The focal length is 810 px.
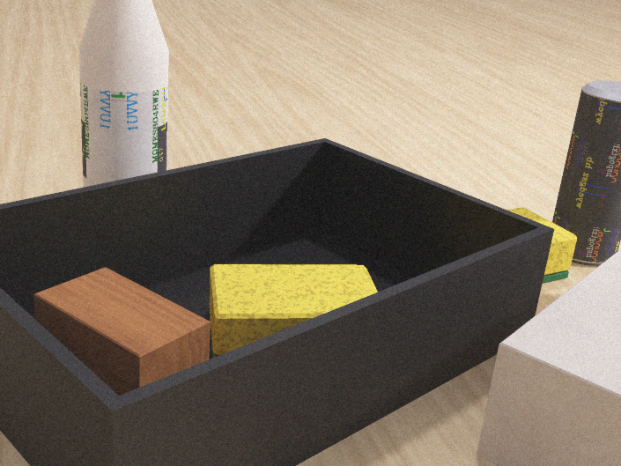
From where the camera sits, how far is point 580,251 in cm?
61.5

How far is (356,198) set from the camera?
0.59 meters

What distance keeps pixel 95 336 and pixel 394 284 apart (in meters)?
0.24

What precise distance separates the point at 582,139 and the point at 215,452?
1.257 feet

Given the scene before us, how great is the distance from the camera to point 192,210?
541mm

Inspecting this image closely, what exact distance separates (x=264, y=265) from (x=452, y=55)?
953mm

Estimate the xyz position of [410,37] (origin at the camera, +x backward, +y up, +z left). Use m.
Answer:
(-1.474, 0.358, -0.182)

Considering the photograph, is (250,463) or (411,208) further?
(411,208)

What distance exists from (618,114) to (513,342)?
266 millimetres

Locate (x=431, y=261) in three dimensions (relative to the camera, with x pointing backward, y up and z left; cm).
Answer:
(-55.5, -1.9, -8.3)

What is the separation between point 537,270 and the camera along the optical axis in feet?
1.61

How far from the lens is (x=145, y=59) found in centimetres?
53.4

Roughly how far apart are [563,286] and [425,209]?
0.12 m

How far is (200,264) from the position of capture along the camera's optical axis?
0.56 m

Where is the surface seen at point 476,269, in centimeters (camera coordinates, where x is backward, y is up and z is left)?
(-43.8, -2.0, -9.0)

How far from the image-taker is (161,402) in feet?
1.01

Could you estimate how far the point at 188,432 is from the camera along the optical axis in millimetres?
324

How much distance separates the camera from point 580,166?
59.8 centimetres

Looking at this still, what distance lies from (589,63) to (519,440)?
3.737ft
